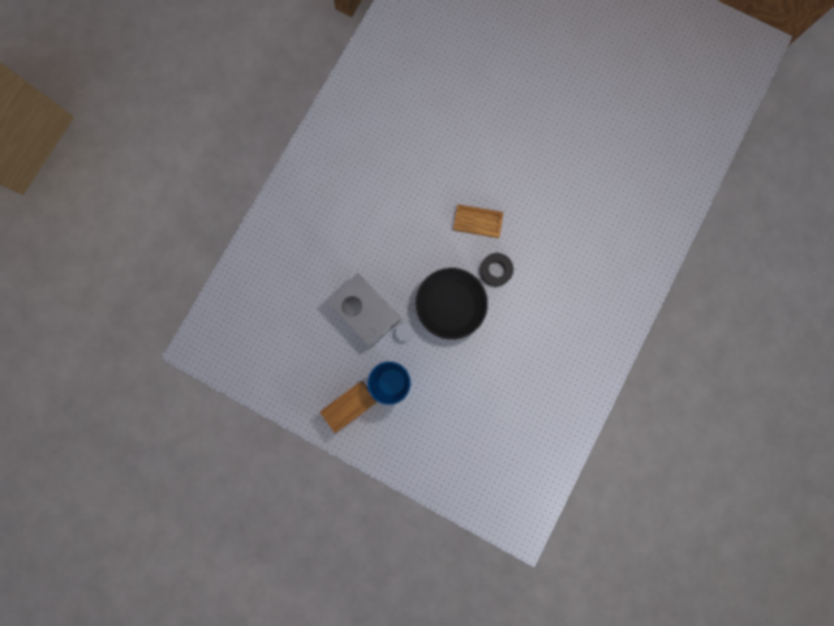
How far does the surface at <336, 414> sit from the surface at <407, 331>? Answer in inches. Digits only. 8.0
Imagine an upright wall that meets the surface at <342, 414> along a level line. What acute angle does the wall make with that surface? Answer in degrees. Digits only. 90
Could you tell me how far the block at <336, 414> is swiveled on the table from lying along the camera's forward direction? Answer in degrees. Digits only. 55
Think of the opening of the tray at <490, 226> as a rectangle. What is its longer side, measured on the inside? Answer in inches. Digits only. 3.2
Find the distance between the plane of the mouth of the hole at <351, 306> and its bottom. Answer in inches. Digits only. 1.7
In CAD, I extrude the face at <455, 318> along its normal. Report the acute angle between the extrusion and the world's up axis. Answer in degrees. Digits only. 0
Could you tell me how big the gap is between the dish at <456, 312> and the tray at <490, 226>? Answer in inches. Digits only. 3.3
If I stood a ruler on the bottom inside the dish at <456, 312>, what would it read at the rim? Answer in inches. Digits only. 1.4
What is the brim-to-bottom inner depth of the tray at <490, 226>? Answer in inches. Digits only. 0.3
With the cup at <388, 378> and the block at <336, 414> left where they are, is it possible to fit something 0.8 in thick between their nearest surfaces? nope
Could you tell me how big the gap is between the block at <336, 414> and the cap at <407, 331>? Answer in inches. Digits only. 4.2
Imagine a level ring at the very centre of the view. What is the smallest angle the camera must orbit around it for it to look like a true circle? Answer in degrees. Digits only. 7
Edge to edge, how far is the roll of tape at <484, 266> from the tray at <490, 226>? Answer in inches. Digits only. 1.3
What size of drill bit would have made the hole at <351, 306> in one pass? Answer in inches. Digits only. 1.6
